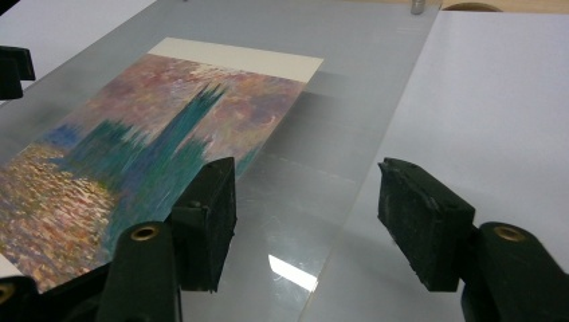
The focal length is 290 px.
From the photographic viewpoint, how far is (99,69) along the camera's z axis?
275mm

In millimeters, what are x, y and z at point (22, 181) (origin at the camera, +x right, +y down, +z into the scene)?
(-132, 11, 145)

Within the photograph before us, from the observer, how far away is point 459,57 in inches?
6.76

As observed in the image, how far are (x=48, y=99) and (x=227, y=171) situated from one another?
0.280m

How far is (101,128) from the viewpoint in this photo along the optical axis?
161mm

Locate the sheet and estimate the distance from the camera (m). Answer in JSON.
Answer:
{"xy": [363, 61], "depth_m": 0.191}

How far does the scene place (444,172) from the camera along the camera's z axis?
142 mm

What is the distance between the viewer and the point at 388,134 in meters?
0.160

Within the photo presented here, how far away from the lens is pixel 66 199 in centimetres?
13.2

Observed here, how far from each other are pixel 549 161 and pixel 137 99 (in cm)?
21.5

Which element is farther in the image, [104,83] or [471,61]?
[104,83]

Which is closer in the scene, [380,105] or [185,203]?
[185,203]

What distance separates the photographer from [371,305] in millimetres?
124

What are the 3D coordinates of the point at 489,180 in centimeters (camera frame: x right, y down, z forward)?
(9.6, 0.9, 13.5)

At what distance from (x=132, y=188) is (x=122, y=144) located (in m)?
0.033

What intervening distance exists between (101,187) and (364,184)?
4.97 inches

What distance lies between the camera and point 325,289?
131mm

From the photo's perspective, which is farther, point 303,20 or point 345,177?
point 303,20
